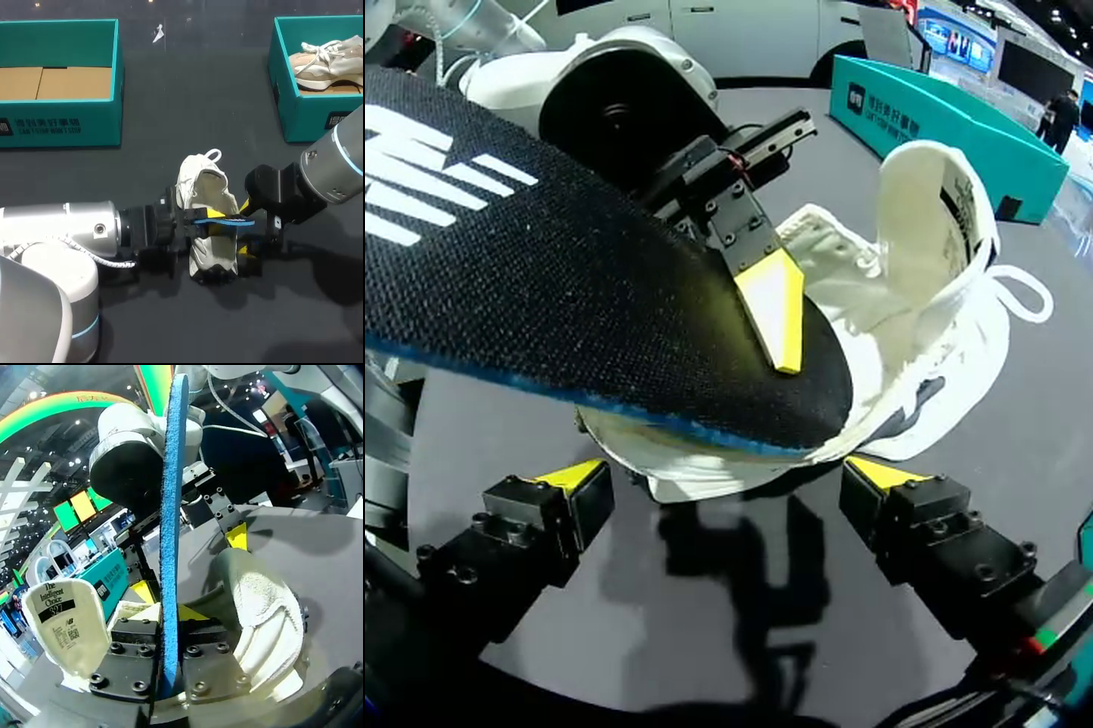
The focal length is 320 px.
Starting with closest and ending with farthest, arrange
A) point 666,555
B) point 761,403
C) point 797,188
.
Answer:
1. point 761,403
2. point 666,555
3. point 797,188

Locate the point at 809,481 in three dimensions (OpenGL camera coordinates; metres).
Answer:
(0.050, -0.073, -0.185)

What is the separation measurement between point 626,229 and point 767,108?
65.6 cm

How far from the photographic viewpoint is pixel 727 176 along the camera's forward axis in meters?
0.120

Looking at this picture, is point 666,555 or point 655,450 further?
point 666,555

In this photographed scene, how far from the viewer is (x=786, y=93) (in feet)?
1.894

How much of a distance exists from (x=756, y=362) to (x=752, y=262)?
3.5 cm

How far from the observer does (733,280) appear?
112mm

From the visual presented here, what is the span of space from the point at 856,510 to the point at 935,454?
13.6 centimetres

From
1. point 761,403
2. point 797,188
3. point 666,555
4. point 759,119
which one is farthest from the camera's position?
point 759,119

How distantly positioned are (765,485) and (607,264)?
16.2 centimetres

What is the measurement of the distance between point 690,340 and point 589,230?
36mm

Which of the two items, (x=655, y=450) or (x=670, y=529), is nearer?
(x=655, y=450)

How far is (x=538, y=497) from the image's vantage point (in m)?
0.065

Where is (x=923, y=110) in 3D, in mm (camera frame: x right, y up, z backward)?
(245, 310, -247)

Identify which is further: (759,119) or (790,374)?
(759,119)

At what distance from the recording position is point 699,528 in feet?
0.572

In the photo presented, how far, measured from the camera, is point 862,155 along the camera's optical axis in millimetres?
387

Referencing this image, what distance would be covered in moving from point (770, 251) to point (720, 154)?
0.177 feet

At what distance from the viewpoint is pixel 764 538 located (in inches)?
6.70

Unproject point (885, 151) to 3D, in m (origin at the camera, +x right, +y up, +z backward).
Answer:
(0.238, 0.315, -0.361)

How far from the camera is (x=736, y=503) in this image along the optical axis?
0.182 metres

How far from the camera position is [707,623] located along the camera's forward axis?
14.5cm
